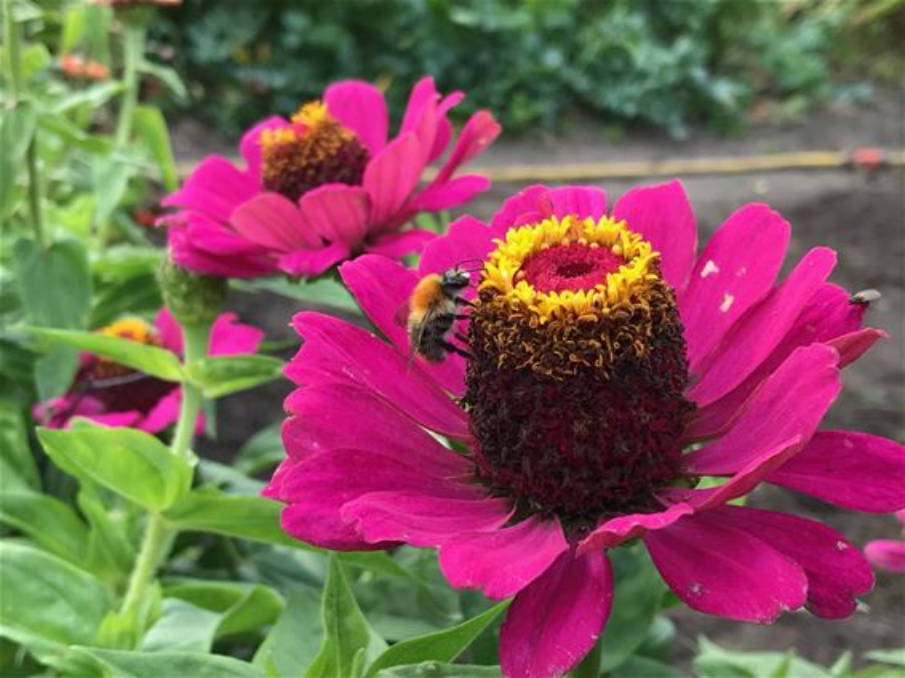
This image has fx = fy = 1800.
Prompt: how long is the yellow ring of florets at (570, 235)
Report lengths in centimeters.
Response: 2.4 centimeters

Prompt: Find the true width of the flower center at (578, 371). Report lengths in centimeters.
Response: 3.0 centimeters

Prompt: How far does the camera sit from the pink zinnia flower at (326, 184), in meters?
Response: 0.325 meters

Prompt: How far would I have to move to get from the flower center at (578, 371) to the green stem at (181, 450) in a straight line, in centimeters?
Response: 10.5 centimeters

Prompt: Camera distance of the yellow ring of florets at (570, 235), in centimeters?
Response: 25.1 centimeters

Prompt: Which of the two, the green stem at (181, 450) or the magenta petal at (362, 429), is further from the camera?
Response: The green stem

